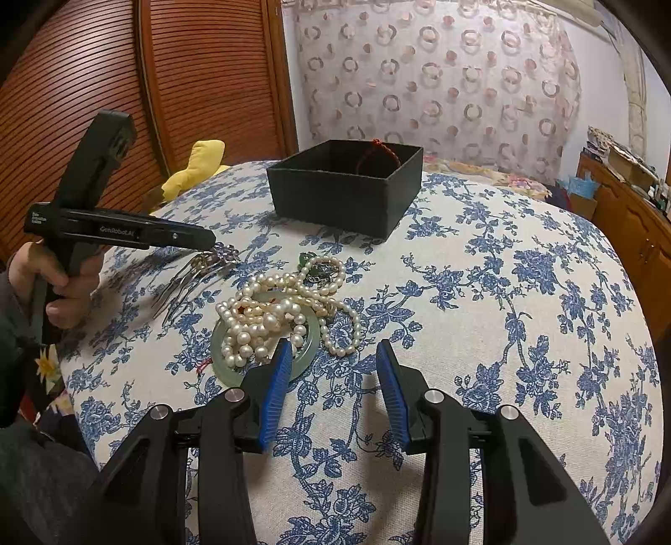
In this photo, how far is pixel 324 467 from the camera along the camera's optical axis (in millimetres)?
99

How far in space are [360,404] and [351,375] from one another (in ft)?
0.06

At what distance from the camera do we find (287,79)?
1633 millimetres

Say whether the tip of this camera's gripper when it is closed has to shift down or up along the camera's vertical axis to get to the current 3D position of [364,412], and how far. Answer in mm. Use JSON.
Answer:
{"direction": "down", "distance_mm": 29}

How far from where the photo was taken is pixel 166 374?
0.14 m

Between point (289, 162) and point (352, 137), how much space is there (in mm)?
2072

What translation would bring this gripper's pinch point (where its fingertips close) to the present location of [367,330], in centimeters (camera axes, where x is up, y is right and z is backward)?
(0.7, 1.9, -2.7)

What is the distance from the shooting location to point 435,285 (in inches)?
7.03

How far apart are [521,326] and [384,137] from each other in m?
2.15

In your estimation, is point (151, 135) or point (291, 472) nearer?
point (291, 472)

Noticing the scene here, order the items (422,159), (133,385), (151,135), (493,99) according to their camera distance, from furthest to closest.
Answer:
1. (493,99)
2. (151,135)
3. (422,159)
4. (133,385)

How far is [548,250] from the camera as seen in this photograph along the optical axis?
197 mm

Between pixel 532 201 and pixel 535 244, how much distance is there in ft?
0.42

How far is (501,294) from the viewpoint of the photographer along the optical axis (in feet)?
0.54

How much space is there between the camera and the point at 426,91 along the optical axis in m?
1.47

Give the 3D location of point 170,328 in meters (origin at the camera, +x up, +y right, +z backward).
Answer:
(-0.035, -0.127, -0.170)

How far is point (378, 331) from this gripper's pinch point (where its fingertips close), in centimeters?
3.7

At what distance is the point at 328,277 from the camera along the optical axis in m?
0.19

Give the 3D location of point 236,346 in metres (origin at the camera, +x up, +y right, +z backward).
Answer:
(-0.038, -0.058, -0.145)

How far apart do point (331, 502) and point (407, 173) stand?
0.832 feet

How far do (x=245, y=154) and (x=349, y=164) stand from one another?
98.8 cm

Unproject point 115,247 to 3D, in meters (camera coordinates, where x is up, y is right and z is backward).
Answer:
(0.056, -0.342, -0.293)

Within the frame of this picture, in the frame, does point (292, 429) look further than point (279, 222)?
No

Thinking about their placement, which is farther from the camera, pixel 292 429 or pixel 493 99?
pixel 493 99

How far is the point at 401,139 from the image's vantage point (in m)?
1.83

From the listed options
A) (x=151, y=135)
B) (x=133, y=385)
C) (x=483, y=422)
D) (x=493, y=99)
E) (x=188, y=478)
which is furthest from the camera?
(x=493, y=99)

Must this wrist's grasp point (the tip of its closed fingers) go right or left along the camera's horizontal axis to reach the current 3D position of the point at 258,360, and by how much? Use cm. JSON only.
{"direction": "left", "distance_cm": 4.5}
